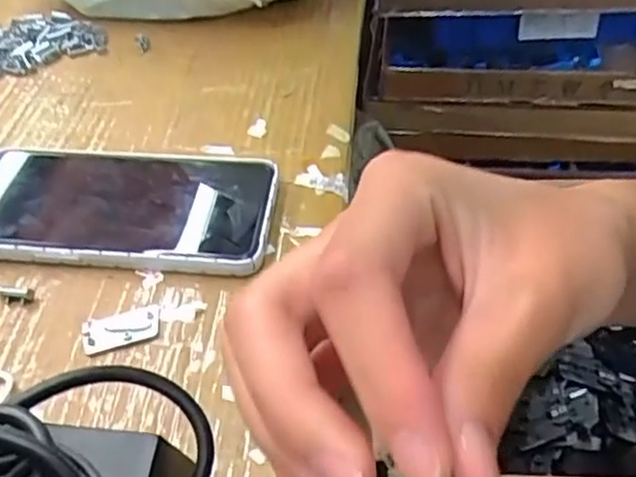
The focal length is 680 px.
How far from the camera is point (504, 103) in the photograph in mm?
953

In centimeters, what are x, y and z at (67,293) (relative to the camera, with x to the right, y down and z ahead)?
(-12.1, 2.7, 32.3)

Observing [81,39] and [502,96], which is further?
[502,96]

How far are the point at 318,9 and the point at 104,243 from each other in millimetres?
281

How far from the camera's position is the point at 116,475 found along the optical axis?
0.682 ft

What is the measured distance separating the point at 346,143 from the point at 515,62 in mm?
684

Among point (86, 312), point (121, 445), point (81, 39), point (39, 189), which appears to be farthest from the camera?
point (81, 39)

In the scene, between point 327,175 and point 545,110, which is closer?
point 327,175

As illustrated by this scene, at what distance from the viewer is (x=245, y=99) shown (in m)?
0.437

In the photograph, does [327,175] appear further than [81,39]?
No

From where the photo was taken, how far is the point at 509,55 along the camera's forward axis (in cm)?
98.6

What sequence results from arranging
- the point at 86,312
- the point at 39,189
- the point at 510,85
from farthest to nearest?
the point at 510,85, the point at 39,189, the point at 86,312

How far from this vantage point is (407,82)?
95.7cm

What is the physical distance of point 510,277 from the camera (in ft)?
0.507

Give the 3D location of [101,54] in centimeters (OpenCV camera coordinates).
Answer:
(-15.5, -13.2, 47.9)

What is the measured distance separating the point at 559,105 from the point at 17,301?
82.1 cm

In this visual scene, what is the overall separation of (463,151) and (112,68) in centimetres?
64.1

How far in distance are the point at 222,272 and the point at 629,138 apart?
81.7cm

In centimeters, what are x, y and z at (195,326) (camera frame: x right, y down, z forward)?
(-5.6, 4.0, 30.7)

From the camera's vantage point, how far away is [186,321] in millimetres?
310

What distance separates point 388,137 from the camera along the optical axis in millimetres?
971

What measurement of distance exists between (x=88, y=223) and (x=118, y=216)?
0.051 feet

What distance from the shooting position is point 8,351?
0.299 metres
